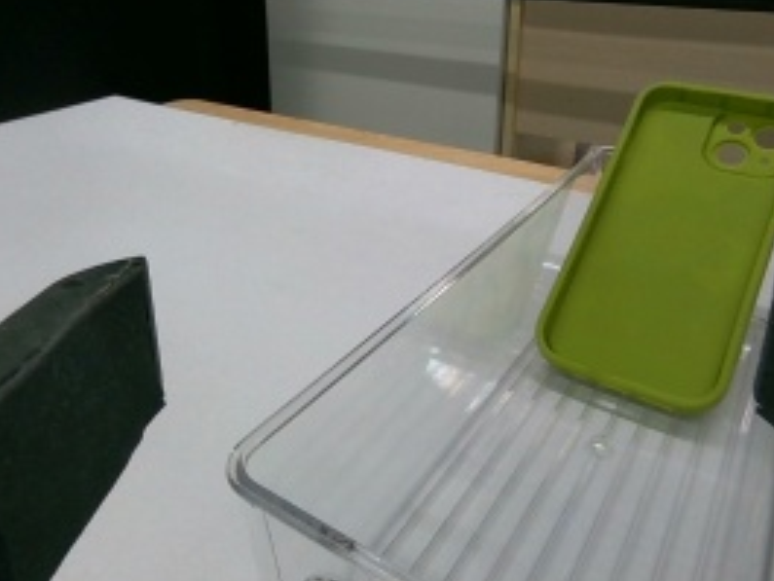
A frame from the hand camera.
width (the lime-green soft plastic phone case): 7.4 cm
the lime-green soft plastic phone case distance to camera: 25.9 cm
